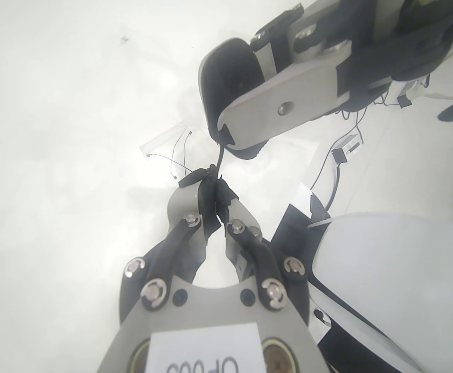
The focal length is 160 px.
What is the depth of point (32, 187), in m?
0.21
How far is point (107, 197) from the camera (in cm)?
23.8
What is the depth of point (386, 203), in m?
1.61
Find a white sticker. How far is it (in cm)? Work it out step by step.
Position in the image: (230, 349)
Endpoints: (149, 348), (261, 348)
Apparent size = 261 - 149 = 112 px
Actual size: about 3.3 cm
Distance from the camera = focal length * actual size / apparent size = 160 * 3.3 / 112 = 4.7 cm
